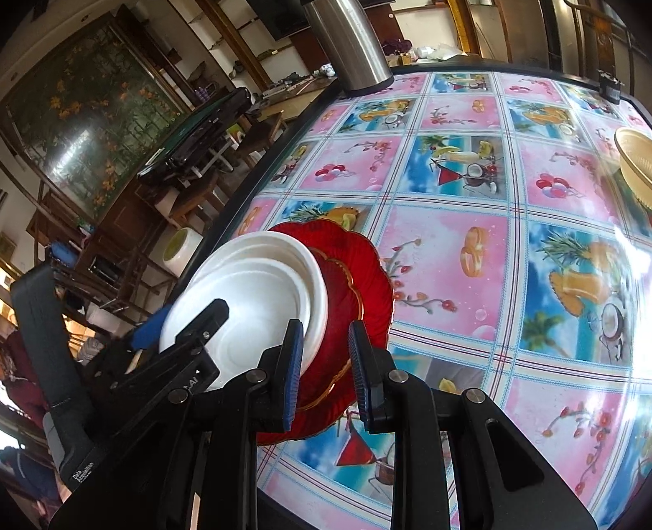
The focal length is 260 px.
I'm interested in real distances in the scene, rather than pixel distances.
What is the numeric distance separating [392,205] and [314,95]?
2.297 m

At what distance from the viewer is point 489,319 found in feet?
0.554

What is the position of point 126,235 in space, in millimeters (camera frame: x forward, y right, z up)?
(2138, -2128, 319)

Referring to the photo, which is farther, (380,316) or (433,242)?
(433,242)

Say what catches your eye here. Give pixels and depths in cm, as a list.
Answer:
- red plate (361, 286): 20.0 cm

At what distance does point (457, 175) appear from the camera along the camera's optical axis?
0.253m

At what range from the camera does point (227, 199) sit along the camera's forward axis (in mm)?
1605

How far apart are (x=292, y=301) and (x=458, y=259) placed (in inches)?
5.73

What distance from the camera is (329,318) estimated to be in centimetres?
20.2

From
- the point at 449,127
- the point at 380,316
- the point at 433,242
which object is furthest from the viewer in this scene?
the point at 449,127

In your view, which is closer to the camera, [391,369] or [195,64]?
[391,369]

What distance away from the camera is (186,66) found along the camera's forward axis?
225.4 cm

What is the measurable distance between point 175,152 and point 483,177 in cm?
164.0

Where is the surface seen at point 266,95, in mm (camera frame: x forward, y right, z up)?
(2390, -659, 1895)

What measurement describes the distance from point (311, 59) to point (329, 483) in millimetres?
2932

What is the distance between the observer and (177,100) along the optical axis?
2365 mm

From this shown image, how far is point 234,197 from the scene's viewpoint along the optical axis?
1.436 feet

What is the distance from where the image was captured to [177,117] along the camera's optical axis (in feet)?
8.021
